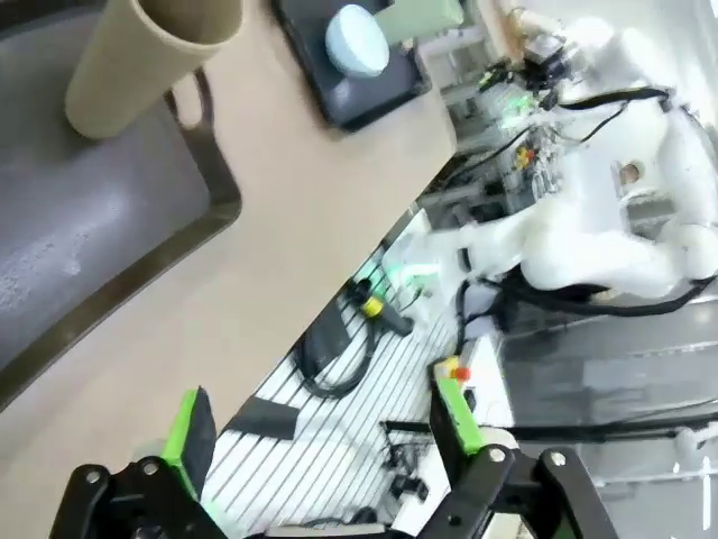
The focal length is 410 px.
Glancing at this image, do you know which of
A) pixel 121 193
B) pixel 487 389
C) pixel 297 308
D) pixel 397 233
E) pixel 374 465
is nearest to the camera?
pixel 121 193

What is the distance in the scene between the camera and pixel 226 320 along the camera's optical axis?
387 millimetres

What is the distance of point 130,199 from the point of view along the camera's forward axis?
31.3 centimetres

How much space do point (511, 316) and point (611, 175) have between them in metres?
1.166

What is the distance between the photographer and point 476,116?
2.419 metres

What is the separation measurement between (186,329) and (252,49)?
1.121 ft

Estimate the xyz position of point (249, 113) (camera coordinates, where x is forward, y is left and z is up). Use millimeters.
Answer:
(434, 116, 189)

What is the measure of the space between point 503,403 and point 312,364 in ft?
2.848

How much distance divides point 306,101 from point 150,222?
0.291 meters

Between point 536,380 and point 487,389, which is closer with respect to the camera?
point 487,389

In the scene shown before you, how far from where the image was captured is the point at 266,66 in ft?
1.498

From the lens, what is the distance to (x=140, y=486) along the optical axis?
8.5 cm

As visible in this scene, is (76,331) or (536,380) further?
(536,380)

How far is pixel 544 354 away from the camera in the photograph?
344.7cm

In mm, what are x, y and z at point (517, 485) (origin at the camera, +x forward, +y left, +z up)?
(93, -45, -55)

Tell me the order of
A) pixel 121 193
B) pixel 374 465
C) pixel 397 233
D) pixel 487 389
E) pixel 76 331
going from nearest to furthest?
pixel 76 331
pixel 121 193
pixel 374 465
pixel 397 233
pixel 487 389

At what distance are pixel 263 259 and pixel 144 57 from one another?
27.0 cm

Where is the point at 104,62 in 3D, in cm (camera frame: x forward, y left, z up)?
(19.4, 15.1, 13.3)

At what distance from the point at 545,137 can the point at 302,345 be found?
96.18 inches

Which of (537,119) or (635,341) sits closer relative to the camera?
(537,119)

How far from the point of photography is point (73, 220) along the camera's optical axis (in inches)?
10.63

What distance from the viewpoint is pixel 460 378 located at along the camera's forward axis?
100.3 centimetres

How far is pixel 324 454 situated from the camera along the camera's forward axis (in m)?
0.672
